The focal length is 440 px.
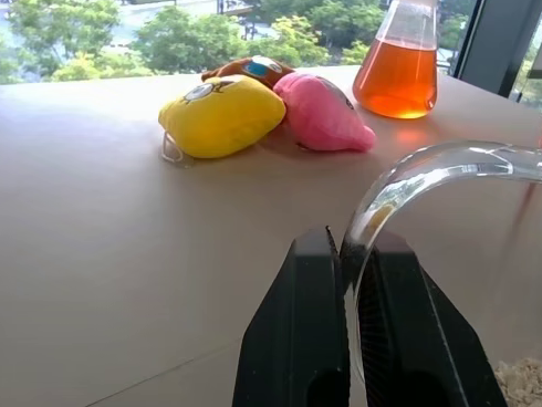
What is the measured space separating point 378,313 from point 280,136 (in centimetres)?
35.1

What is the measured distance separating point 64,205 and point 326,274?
0.253 m

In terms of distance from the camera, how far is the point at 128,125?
0.394 m

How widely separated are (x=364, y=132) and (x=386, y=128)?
7.9cm

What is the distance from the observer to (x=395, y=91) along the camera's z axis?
1.595ft

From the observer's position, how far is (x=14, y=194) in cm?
28.8

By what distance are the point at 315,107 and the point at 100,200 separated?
183 mm

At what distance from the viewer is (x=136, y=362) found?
188 millimetres

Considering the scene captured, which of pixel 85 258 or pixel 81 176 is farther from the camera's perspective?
pixel 81 176

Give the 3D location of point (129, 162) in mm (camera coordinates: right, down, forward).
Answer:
(-106, -31, 340)

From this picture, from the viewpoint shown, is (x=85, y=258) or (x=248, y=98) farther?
(x=248, y=98)

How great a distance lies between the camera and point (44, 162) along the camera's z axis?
1.075ft

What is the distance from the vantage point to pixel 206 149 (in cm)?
34.3

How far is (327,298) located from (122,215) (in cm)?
23.6

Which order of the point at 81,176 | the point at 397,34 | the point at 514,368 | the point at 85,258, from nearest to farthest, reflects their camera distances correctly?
the point at 514,368 < the point at 85,258 < the point at 81,176 < the point at 397,34

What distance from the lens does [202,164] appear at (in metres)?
0.350

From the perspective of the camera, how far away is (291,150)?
0.387 m

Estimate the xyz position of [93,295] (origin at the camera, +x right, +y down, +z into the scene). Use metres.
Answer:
(-0.086, 0.045, 0.219)

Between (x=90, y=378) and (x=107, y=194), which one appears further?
(x=107, y=194)

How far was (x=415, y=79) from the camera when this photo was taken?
0.481 meters

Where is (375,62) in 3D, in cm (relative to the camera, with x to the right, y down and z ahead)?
(12.0, -16.2, 49.4)

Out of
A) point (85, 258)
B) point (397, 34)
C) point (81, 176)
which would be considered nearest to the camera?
point (85, 258)

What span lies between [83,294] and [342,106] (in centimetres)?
25.5
